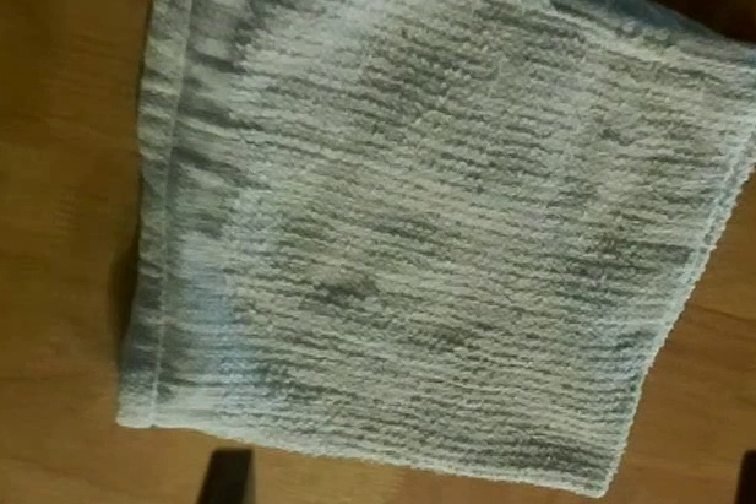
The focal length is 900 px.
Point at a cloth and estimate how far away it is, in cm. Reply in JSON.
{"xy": [452, 134], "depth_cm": 31.4}
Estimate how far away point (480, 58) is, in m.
0.30
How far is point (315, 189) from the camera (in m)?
0.32
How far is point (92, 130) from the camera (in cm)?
31.8
